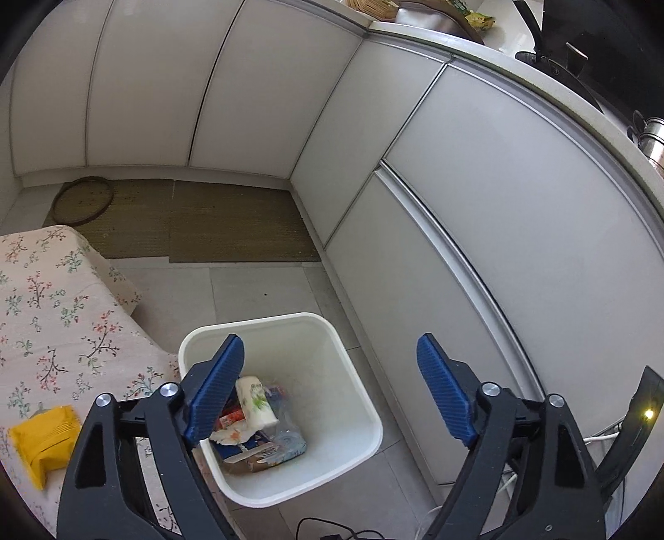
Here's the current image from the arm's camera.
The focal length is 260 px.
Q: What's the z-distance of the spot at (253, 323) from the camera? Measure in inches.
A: Close to 12.4 in.
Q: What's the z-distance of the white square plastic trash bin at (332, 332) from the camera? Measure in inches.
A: Close to 14.4 in.
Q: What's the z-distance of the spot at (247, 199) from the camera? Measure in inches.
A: Close to 35.2 in.
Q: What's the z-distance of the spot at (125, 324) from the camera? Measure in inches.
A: Close to 9.0 in.
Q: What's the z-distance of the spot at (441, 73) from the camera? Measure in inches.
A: Close to 15.5 in.
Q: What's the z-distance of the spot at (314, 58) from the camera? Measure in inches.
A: Close to 23.2 in.
